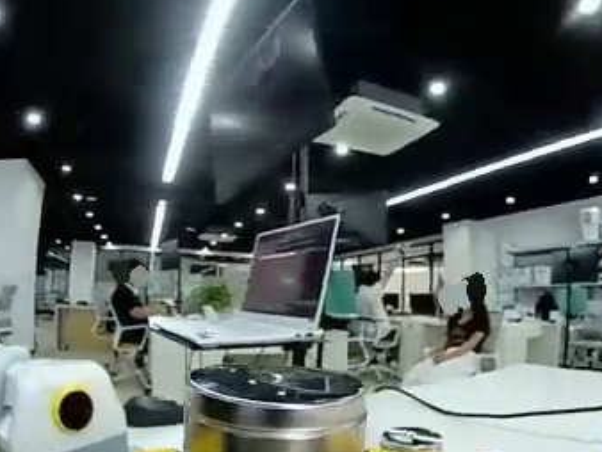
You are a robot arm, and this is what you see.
Prompt: Guess how far point (86, 328) is from the lens. Use metres. Number only.
Response: 4.31

Prompt: Distance, point (143, 371) to point (565, 155), in metres? Number only.
Response: 5.52

Prompt: Which is closer to where the photo was taken from, point (143, 371) or point (526, 283)?
Response: point (143, 371)

Prompt: Nearer to camera: point (565, 155), or point (278, 303)?
Response: point (278, 303)

Prompt: Checking: how far is point (97, 66) from my camera right now, in metres? Number only.
Response: 2.72

Prompt: Estimate the camera's range to point (136, 200). Use metres. Number only.
Response: 5.78

Prompt: So how far is point (278, 303) from point (136, 200), in metres? Number only.
Response: 5.65

